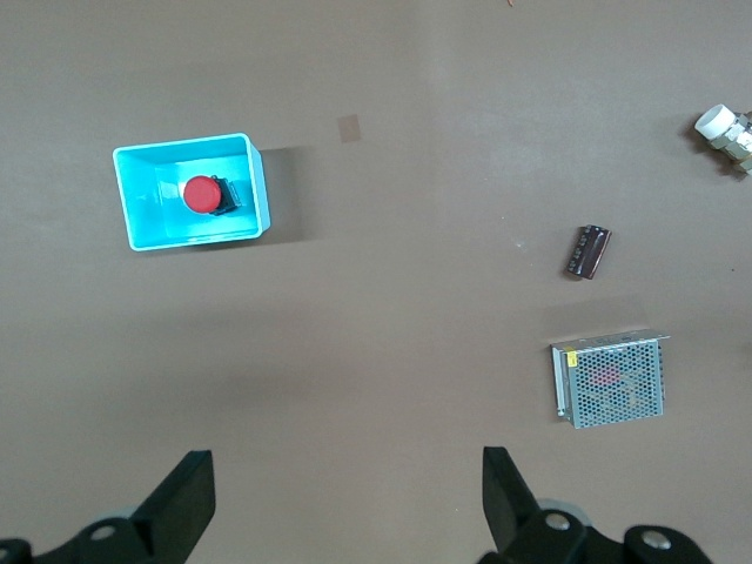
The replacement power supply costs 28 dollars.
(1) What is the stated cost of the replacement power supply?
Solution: The replacement power supply costs 28 dollars.
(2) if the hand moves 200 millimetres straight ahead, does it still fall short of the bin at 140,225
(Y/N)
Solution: Y
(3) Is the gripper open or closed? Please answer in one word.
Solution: Open
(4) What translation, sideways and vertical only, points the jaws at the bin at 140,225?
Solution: left by 256 millimetres; up by 101 millimetres
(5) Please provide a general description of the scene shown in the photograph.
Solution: The photograph shows several objects spread out on a plain greyish-brown surface, viewed from above. They include a blue container holding an item with a round red top, a dark cylindrical component, a perforated metal box, and a metallic fitting with a white end at the right edge. Two black gripper fingers are visible along the bottom of the view.
